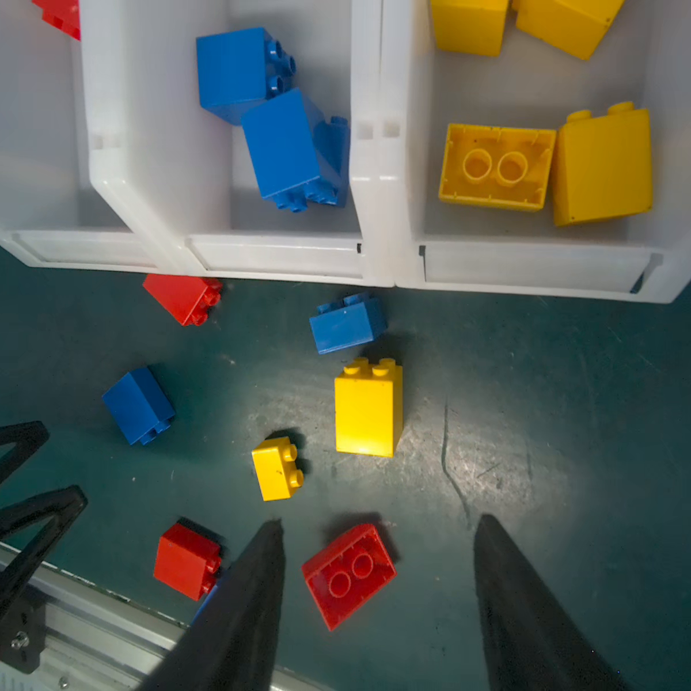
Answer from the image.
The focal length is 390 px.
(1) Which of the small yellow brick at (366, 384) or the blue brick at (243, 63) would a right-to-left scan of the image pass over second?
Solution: The blue brick.
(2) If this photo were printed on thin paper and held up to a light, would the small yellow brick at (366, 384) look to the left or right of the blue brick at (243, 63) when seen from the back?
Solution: Left.
